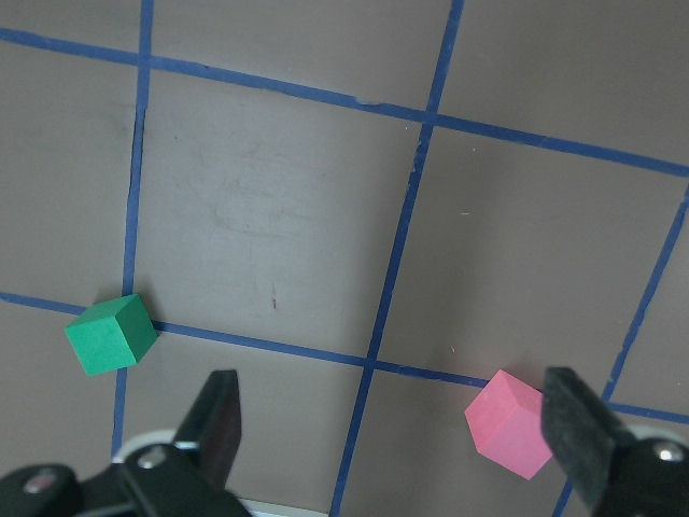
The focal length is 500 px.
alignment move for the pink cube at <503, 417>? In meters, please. right by 0.116 and down by 0.162
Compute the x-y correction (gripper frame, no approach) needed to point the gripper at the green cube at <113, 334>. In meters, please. left by 0.224 and down by 0.084
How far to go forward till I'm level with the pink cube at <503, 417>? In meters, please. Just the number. 0.265
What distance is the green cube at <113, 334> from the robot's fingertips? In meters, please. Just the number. 0.351
